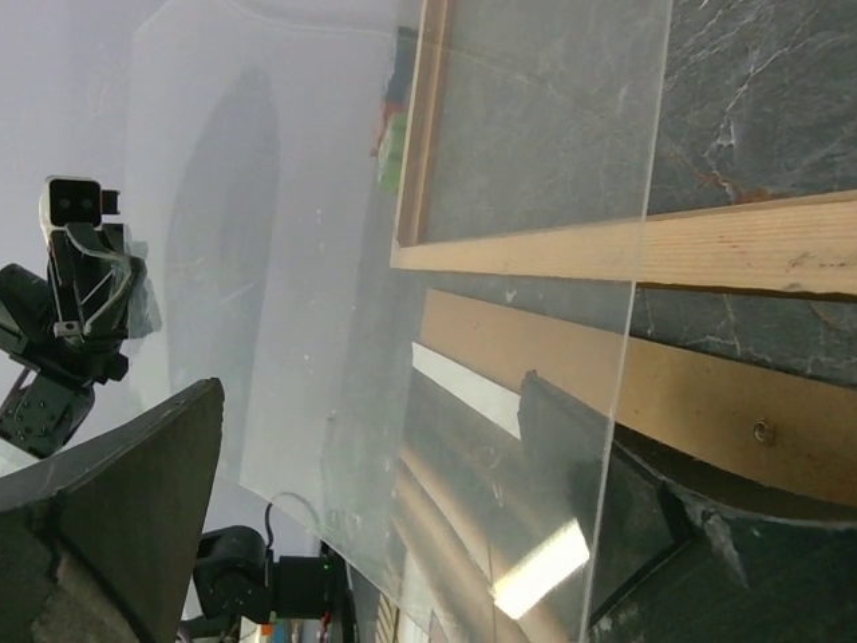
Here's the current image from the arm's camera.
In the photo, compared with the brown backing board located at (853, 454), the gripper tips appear higher.
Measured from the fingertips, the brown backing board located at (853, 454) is 9.8 centimetres away.
